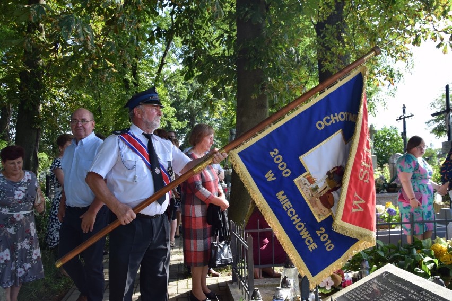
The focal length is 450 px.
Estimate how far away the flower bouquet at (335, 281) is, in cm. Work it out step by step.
Edge pixels: (318, 290), (351, 274)
True span ≈ 36.6 cm
Span in the image = √((351 − 318)² + (290 − 274)²) = 37 px
Depth = focal length × true span / span in the image = 450 × 36.6 / 37 = 445.1 cm
